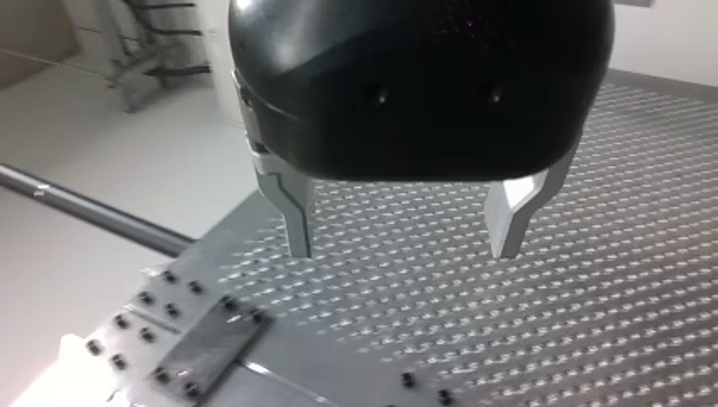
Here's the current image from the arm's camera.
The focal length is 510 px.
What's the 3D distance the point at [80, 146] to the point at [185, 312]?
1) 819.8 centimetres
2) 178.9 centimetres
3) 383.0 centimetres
2)
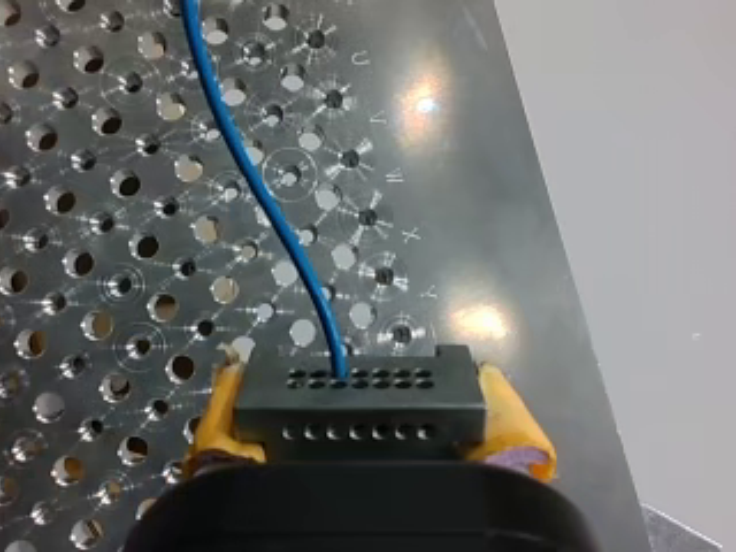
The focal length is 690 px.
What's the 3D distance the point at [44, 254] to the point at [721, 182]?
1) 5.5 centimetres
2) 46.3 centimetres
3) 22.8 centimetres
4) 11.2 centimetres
3)
